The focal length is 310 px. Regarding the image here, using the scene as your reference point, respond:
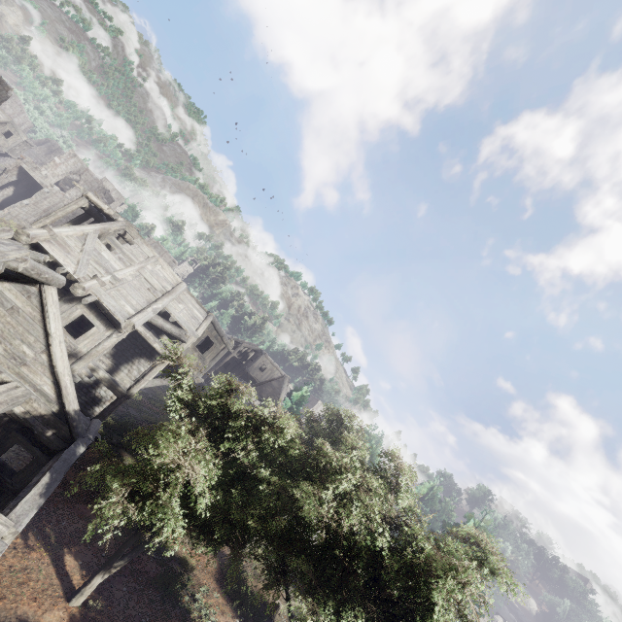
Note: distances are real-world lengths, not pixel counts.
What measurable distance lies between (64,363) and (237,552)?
7681 millimetres

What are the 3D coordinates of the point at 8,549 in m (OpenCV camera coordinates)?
(-8.83, 6.96, 9.07)

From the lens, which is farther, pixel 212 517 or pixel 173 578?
pixel 173 578

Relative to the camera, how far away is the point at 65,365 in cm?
974

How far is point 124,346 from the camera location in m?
17.6

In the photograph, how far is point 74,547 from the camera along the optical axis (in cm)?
1046

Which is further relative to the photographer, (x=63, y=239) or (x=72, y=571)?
(x=63, y=239)

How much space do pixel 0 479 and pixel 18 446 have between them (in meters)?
4.99

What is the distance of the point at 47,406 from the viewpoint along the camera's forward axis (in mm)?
9539

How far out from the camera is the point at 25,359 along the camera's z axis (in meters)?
9.41

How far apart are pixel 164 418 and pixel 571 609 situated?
99.2 m

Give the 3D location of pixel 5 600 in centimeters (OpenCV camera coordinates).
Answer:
(-774, 732, 788)

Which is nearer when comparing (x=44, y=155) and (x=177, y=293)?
(x=177, y=293)

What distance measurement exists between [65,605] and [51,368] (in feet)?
21.5

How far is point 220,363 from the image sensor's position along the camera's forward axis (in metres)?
38.8

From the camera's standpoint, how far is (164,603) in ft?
34.2

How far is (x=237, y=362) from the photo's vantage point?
4219cm

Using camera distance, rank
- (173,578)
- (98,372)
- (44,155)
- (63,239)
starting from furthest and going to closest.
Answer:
1. (44,155)
2. (98,372)
3. (63,239)
4. (173,578)

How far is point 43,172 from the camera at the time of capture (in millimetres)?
38562

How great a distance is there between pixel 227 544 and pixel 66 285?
1139 cm

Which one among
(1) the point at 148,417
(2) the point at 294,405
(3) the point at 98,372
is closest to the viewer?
(3) the point at 98,372

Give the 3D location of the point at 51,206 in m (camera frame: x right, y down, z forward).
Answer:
(-33.33, -13.40, 39.88)

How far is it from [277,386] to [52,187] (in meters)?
35.6
